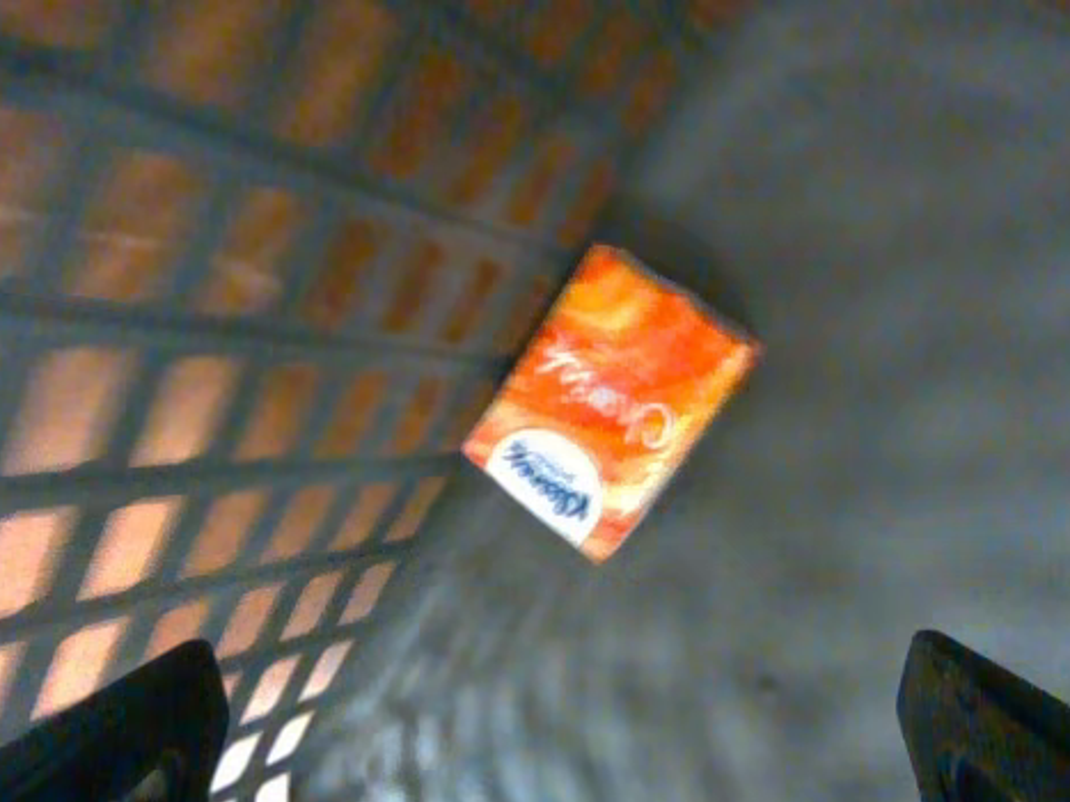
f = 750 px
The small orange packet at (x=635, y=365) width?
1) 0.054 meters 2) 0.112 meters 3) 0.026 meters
1
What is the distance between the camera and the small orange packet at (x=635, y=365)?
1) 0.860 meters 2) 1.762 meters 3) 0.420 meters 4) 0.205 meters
4
